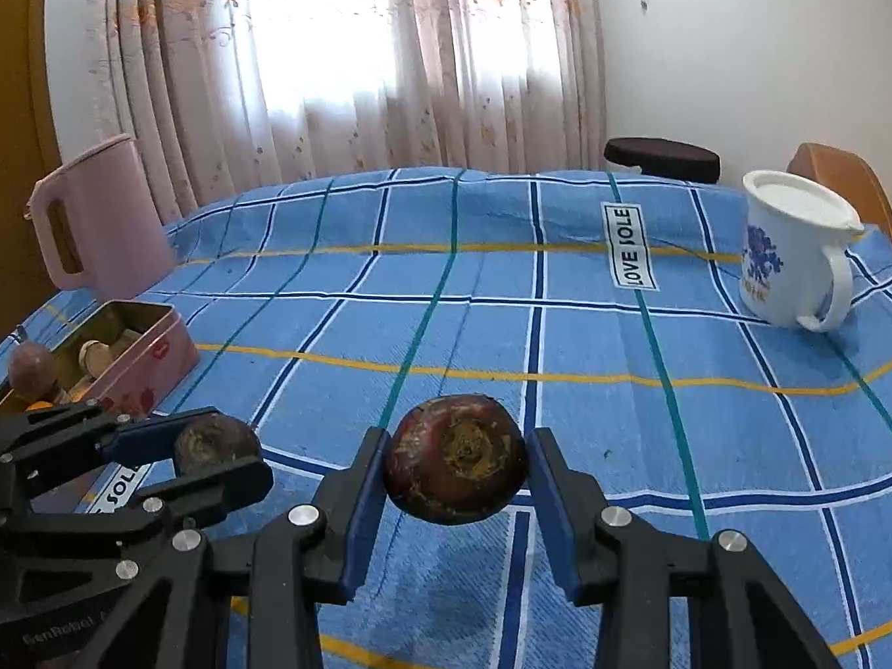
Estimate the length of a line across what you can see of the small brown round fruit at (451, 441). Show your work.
Physical size ≈ 3.7 cm
Edges: (445, 396), (463, 523)
Size in the image = sqrt((463 - 445)^2 + (523 - 396)^2) = 128 px
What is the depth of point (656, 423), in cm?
18.0
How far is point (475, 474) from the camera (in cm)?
10.4
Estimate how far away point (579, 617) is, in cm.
11.2
